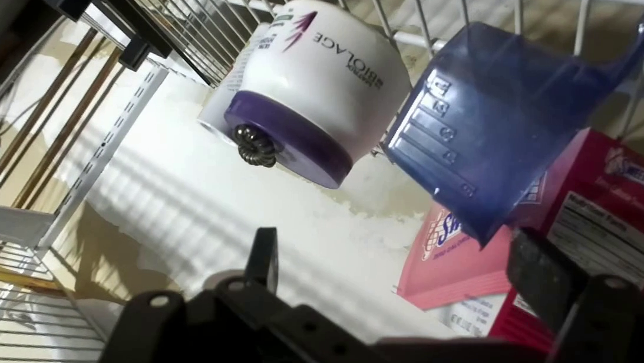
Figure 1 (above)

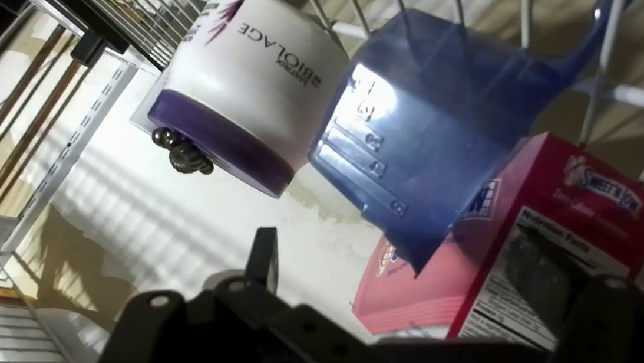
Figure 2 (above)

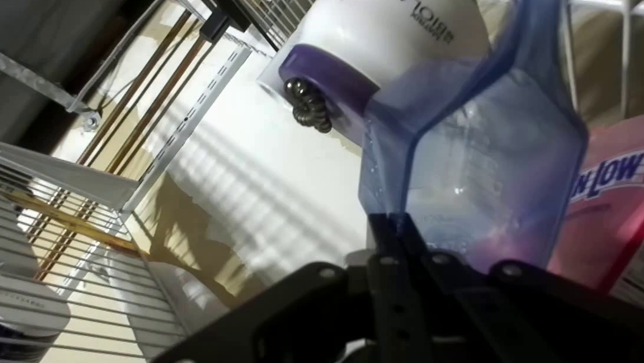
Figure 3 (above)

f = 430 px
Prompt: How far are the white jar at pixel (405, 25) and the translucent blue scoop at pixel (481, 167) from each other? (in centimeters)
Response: 9.5 centimeters

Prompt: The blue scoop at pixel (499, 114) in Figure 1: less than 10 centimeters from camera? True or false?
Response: False

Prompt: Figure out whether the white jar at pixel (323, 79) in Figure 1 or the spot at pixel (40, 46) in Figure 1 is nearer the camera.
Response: The white jar at pixel (323, 79) in Figure 1

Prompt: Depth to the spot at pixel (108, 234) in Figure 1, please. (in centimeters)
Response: 70.1 centimeters

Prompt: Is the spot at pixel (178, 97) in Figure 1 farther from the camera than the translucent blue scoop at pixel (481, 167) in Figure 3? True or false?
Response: True

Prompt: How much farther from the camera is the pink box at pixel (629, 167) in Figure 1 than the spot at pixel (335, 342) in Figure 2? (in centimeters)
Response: 13.5 centimeters

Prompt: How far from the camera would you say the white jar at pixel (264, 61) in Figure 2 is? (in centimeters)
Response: 21.7 centimeters

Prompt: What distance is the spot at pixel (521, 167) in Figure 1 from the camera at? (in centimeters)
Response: 18.3 centimeters

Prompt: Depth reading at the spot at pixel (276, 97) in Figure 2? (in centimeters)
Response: 22.0 centimeters

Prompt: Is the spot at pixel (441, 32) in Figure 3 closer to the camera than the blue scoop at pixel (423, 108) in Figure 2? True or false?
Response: False

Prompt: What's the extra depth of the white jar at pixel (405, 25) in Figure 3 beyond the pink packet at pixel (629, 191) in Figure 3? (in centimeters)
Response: 3.4 centimeters

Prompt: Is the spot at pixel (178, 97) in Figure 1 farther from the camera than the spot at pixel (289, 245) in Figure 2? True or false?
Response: True

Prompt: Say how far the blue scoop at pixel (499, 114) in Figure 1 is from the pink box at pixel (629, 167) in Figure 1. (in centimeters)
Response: 8.9 centimeters

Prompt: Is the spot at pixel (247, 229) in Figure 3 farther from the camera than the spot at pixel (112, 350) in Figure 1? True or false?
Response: True

